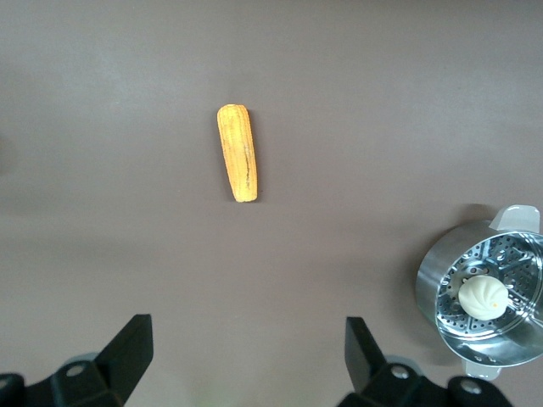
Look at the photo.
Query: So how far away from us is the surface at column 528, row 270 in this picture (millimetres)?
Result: 576 millimetres
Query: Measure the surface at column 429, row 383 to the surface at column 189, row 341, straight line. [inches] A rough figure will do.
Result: 23 inches
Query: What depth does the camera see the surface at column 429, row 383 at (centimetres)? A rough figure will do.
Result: 11 centimetres
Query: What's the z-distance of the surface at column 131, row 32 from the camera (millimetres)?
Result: 514 millimetres
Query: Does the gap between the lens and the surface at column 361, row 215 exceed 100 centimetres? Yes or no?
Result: No
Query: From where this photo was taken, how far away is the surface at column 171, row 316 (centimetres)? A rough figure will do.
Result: 61 centimetres
